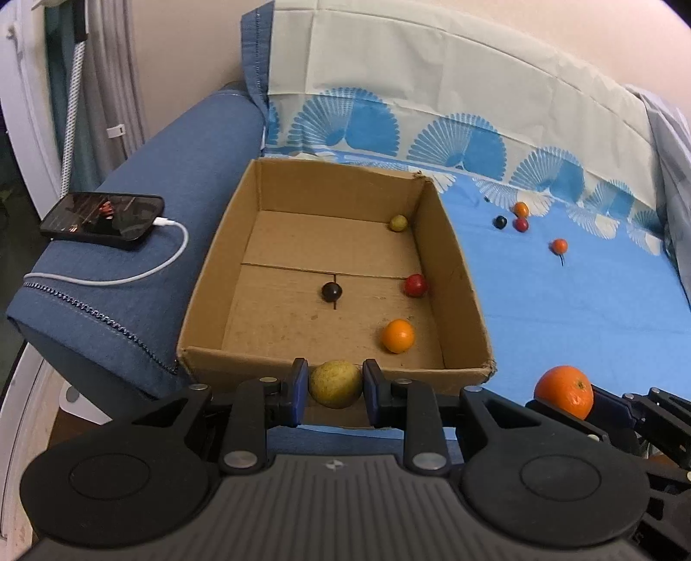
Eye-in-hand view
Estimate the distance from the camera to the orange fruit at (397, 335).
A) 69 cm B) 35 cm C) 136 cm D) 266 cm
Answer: B
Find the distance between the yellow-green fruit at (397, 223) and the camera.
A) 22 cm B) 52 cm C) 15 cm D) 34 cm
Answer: B
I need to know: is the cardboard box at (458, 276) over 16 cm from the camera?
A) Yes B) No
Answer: A
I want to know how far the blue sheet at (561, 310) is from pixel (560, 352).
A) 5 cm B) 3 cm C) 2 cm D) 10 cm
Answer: D
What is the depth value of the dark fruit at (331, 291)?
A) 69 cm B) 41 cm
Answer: B
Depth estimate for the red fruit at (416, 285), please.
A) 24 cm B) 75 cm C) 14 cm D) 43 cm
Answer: D
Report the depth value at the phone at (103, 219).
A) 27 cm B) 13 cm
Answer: A
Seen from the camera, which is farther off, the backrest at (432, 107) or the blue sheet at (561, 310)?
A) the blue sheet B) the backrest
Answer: B
